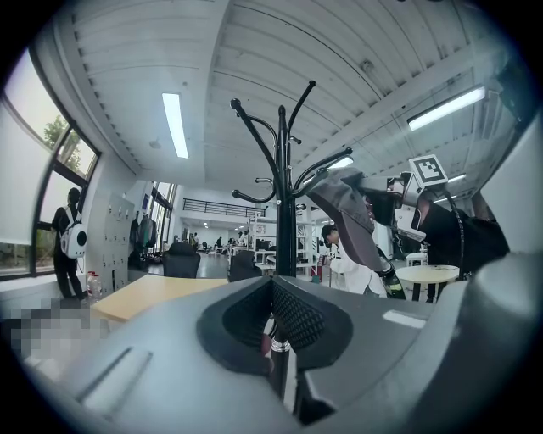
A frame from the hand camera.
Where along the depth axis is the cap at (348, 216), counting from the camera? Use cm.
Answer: Approximately 22 centimetres
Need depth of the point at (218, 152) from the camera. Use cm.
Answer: Approximately 218 centimetres
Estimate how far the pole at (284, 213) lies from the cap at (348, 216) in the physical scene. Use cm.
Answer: Approximately 14 centimetres
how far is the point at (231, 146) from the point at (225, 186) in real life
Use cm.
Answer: Approximately 147 centimetres
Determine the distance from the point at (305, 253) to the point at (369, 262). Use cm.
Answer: Approximately 396 centimetres
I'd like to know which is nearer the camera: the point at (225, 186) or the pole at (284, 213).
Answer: The pole at (284, 213)
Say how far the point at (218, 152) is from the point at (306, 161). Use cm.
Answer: Approximately 170 centimetres
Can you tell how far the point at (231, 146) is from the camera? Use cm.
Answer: Approximately 205 centimetres
